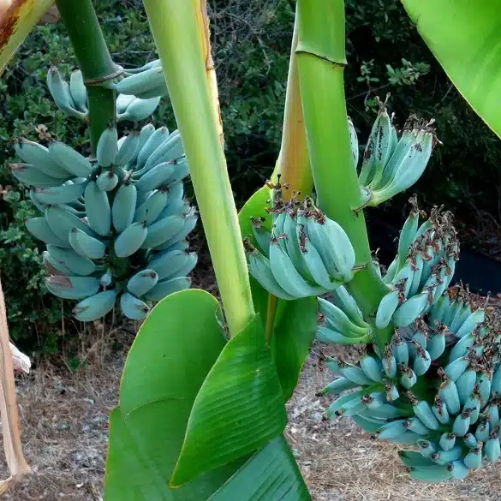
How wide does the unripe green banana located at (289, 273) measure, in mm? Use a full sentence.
The breadth of the unripe green banana located at (289, 273) is about 45 millimeters.
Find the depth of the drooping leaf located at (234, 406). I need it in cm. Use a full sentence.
Along the camera's viewing axis, the drooping leaf located at (234, 406) is 192.3 centimeters out.
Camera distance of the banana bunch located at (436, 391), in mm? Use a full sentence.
The estimated depth of the banana bunch located at (436, 391) from the camera is 2145 millimeters.
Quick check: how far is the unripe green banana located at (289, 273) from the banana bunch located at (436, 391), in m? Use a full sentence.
A straight line from the unripe green banana located at (289, 273) to the banana bunch located at (436, 391) would be 0.435 meters long.
